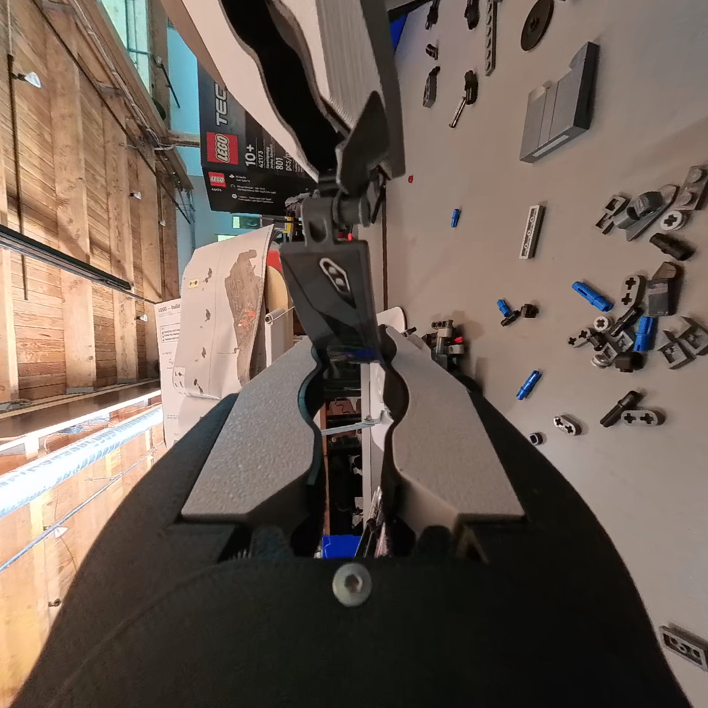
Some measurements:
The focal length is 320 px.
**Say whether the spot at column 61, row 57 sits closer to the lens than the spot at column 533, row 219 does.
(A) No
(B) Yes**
(A) No

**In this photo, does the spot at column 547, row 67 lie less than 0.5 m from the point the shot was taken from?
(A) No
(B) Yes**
(B) Yes

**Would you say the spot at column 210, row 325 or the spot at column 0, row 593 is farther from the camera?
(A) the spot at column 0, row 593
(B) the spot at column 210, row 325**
(A) the spot at column 0, row 593

